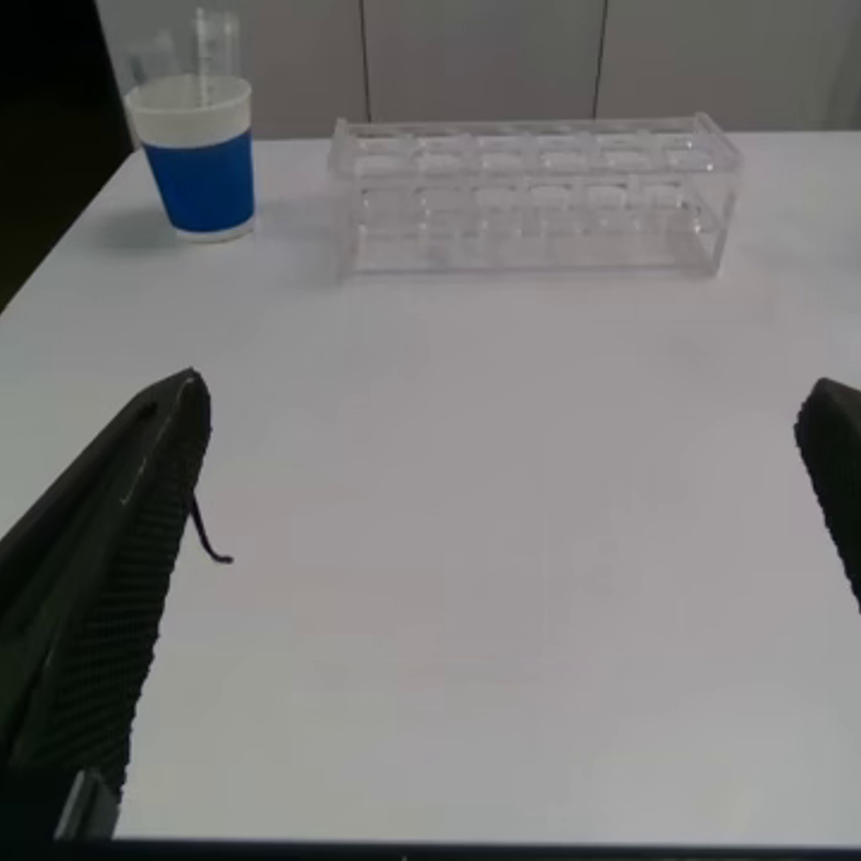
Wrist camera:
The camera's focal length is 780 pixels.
### Can you estimate how wide the blue-banded paper cup actually is? Roughly is fine. Tell me briefly.
Something like 0.06m.

### Report the longest visible dimension of the blue-banded paper cup. Roughly is fine. Tell me briefly.
About 0.10m, I think.

### Depth estimate for the blue-banded paper cup, please. Roughly is fine. Tell me briefly.
The blue-banded paper cup sits about 0.46m away.

